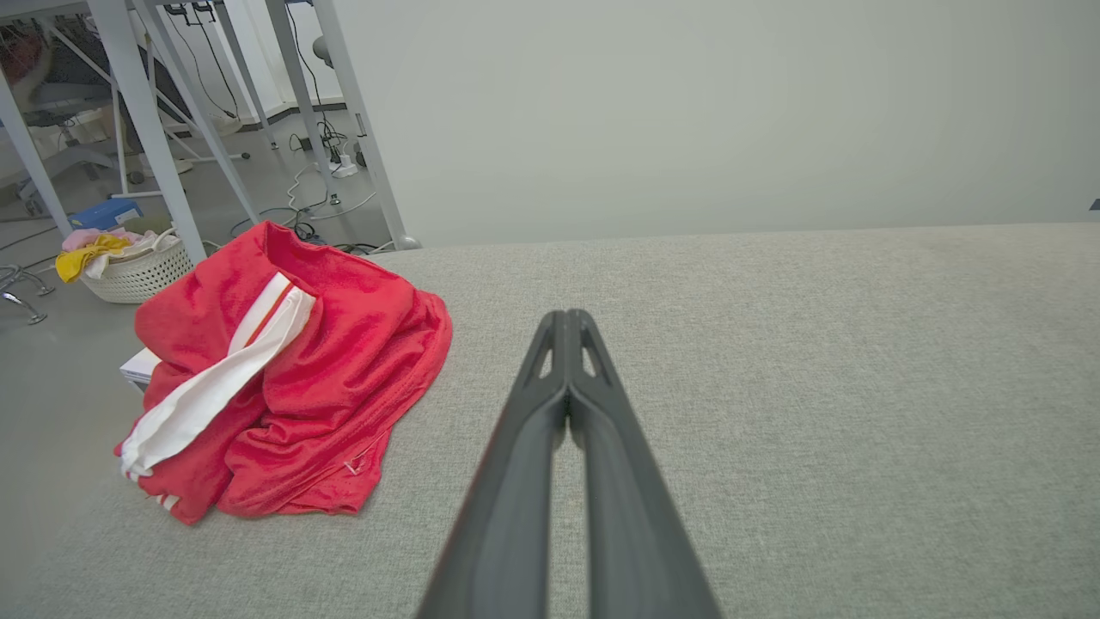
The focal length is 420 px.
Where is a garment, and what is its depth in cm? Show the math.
Position in the image: (299, 340)
Endpoints: (191, 523), (336, 250)
Span in pixels = sqrt((336 - 191)^2 + (523 - 250)^2) = 309 px
Actual span: about 19.2 cm
Distance = focal length * actual span / span in pixels = 420 * 19.2 / 309 = 26.1 cm
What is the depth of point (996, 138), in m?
0.56
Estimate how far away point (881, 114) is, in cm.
56.2
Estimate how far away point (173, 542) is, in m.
0.23
